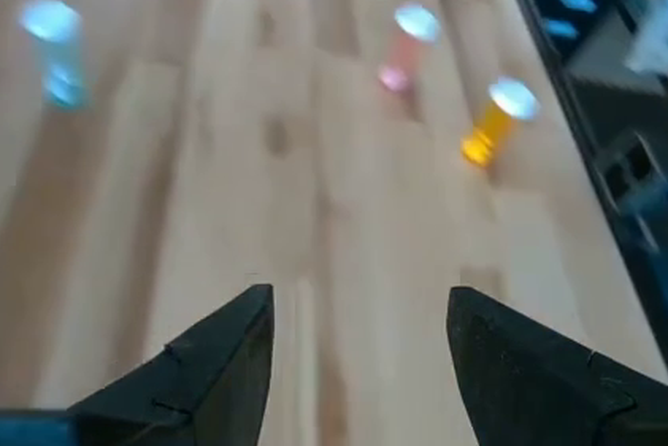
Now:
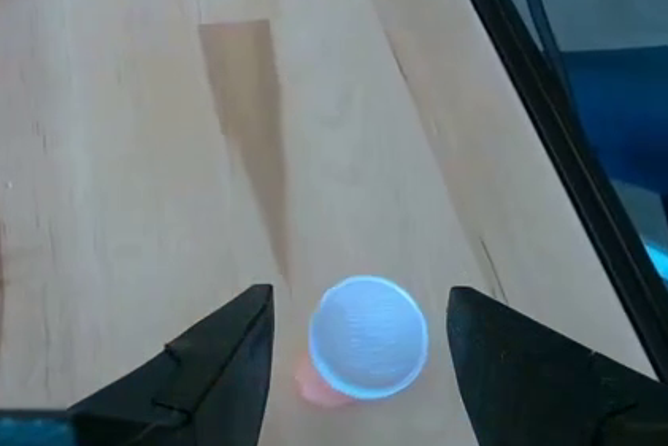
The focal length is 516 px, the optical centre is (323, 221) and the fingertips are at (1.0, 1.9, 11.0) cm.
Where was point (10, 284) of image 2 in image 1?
[350, 431]
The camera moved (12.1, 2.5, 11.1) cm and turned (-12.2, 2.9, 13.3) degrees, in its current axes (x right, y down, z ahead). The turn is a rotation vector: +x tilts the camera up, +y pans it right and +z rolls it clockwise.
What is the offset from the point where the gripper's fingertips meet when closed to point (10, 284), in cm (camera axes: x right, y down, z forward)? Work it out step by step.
Match in image 1: (350, 431)
Lens distortion: small
With the camera's turn undone = (350, 431) rotated by (12.2, -2.9, -13.3) degrees = (356, 304)
Shift in x = 356 - 10 = 346 px
Pixels from centre = 356 - 323 = 33 px
Depth = (focal length × move right - pixels from centre × move ahead) / shift = (516 × 12.1 - 33 × 11.1) / 346 = (6243.6 - 366.3) / 346 = 5877.3 / 346 = 17.0 cm
Right of the camera ≈ -10.5 cm
Down from the camera ≈ 2.1 cm
Offset = (right, down, depth) - fingertips = (-10.5, 2.1, 17.0) - (1.0, 1.9, 11.0) = (-11.5, 0.2, 6.0) cm
Would closing now pinch that exact spot? no
